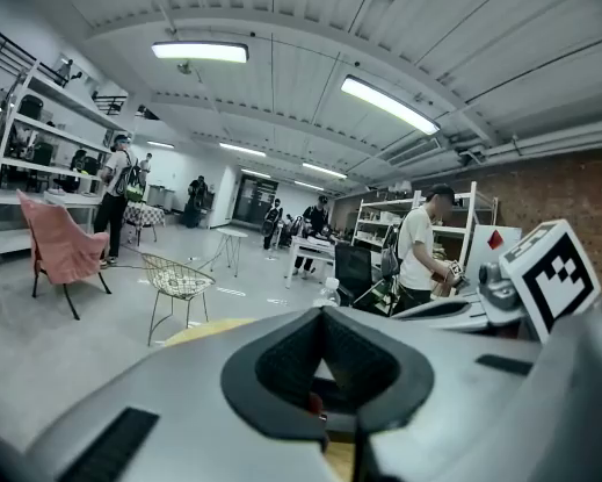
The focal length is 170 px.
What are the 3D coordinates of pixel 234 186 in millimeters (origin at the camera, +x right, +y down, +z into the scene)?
(-1887, -1508, 4665)

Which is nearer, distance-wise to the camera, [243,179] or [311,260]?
[311,260]

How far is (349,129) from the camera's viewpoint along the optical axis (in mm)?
2669

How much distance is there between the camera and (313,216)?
10.292 ft

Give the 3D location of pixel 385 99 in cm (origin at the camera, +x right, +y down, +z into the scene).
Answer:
(83.4, -140.9, 129.7)

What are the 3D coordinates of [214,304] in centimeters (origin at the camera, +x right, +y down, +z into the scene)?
(-97.0, 72.3, 184.3)

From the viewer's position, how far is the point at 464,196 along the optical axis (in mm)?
1551

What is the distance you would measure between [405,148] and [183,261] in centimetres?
424.0

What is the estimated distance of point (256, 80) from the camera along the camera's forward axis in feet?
6.199

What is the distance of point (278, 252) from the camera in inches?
190.76

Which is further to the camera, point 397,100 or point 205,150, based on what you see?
point 205,150

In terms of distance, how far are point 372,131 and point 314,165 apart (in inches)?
73.55

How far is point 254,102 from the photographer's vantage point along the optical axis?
2.466 meters

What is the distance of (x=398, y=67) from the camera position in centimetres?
101.3

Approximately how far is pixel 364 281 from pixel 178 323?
72.85 inches

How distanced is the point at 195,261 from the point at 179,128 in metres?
3.506

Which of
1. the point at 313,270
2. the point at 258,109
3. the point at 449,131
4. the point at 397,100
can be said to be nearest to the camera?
the point at 397,100

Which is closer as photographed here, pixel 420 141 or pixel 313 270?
pixel 420 141

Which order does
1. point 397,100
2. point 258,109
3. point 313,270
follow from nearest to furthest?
1. point 397,100
2. point 258,109
3. point 313,270

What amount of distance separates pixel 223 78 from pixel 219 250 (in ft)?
10.505

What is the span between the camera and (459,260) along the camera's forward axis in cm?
149.6

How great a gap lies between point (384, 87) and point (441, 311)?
2.459 meters

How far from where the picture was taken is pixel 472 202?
1391 millimetres
